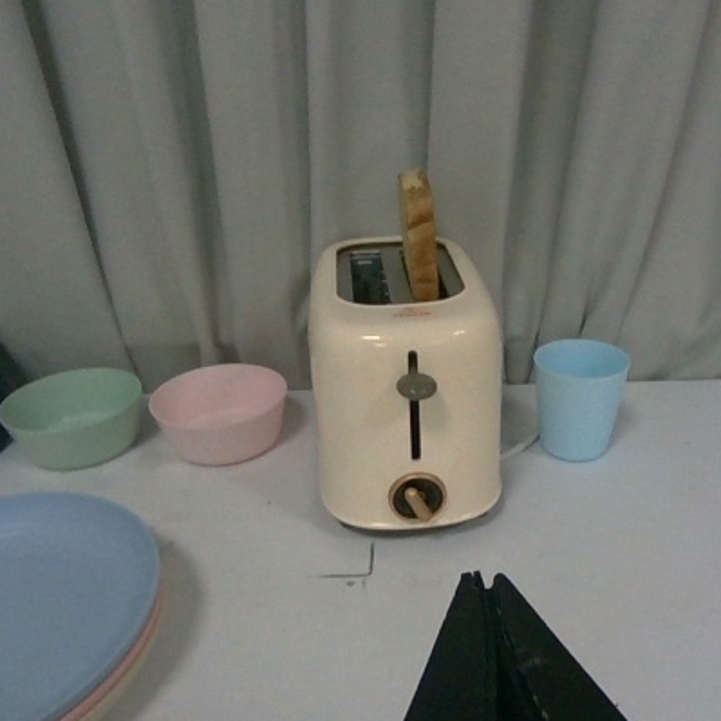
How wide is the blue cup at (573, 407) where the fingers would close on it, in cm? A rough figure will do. 6
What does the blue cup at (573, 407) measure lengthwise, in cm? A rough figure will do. 11
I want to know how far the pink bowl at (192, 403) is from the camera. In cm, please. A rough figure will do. 67
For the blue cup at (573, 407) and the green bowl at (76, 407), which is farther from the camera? green bowl
